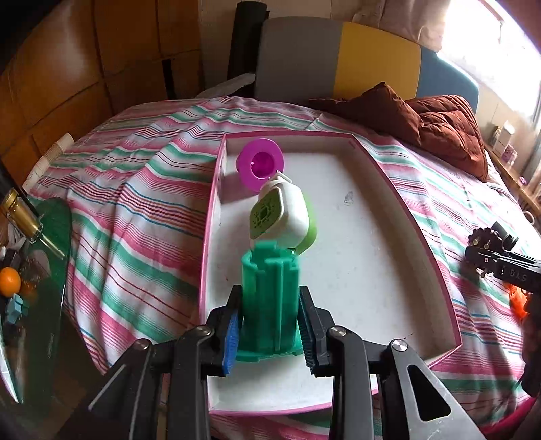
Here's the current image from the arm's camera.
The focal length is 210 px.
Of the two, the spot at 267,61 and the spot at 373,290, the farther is the spot at 267,61.
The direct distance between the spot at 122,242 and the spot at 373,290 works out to 23.7 cm.
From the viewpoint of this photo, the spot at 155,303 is 14.3 cm away.
